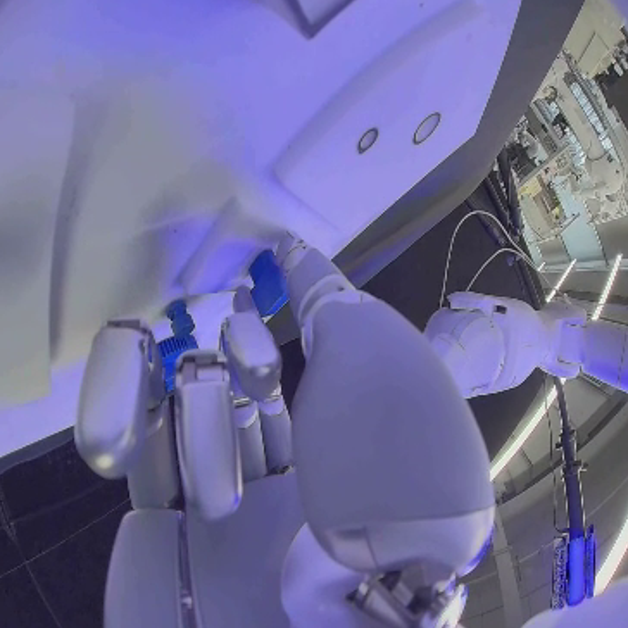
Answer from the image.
In this picture, how far from the camera is pixel (219,147) in cm? Reply in plain English.
Answer:
Close to 6.7 cm.
In this picture, how far from the camera is pixel (340,131) in cm? Reply in plain English.
Answer:
8.8 cm.
Looking at this photo, is pixel (321,73) farther from the camera than pixel (261,207)?
Answer:
No
Find which of pixel (163,325) and pixel (233,175) lies farther from the camera. Reply in plain English.
Answer:
The more distant is pixel (163,325).
Guess how far pixel (354,113) is from the lens. Report lengths in cm. Reply in plain English.
Answer:
Approximately 8.2 cm.
If you measured straight from pixel (261,207) to pixel (321,73) with a ruler, what would you get in cm? Reply in plain English.
Answer:
Straight line: 5.7 cm.
